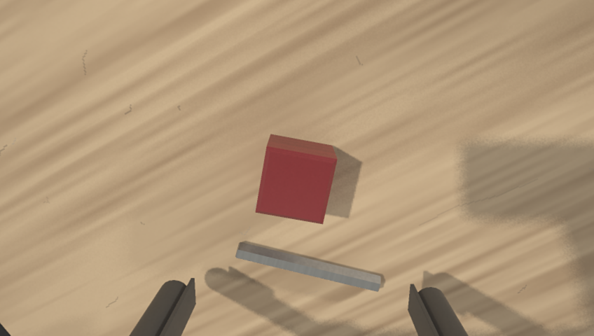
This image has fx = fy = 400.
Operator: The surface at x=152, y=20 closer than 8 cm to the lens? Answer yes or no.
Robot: no
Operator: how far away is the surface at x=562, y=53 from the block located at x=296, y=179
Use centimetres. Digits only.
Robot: 9.3
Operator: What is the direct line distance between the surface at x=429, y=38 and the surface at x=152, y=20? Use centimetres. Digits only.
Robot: 8.6
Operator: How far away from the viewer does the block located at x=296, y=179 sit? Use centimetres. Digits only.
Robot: 11.7
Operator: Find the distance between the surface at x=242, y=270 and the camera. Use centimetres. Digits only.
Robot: 14.8
